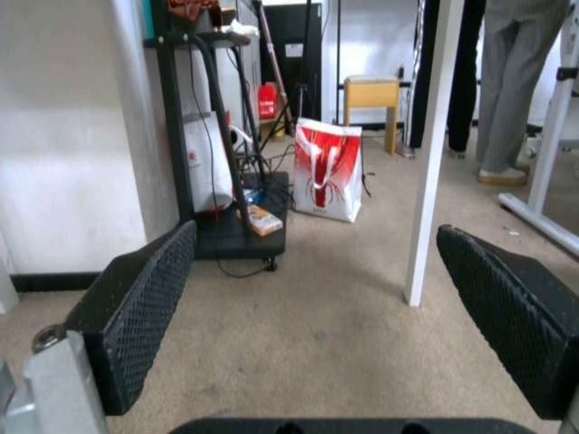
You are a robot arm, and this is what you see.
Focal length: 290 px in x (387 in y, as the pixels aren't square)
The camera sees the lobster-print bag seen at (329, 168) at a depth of 1.25 metres.
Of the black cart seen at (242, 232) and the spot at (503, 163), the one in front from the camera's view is the black cart seen at (242, 232).
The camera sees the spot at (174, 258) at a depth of 0.10 metres.
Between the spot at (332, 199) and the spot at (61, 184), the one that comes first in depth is the spot at (61, 184).
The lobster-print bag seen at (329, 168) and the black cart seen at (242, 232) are 0.43 metres apart.
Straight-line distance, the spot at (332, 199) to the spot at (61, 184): 0.96 metres.
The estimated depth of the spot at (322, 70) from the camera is 2.73 metres.
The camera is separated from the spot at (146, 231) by 0.92 metres.
